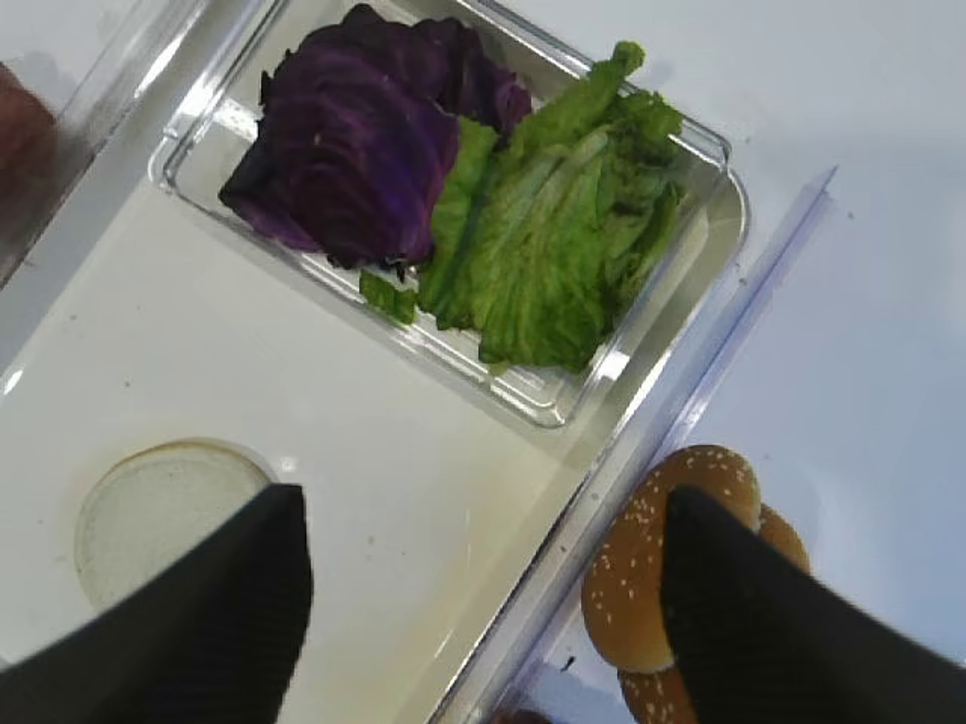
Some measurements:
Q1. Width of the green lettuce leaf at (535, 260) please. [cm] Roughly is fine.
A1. I'd say 6 centimetres.

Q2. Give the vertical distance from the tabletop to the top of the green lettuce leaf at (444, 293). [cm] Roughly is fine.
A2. Its top is 5 centimetres up.

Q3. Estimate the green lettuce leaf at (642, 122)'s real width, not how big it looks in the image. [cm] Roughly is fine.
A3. Close to 3 centimetres.

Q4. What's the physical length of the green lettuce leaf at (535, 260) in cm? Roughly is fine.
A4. Estimated 9 centimetres.

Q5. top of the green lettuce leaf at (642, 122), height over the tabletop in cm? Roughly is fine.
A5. Its top is 6 centimetres up.

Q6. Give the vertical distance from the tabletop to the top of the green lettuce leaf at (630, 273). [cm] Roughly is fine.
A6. It reaches 4 centimetres.

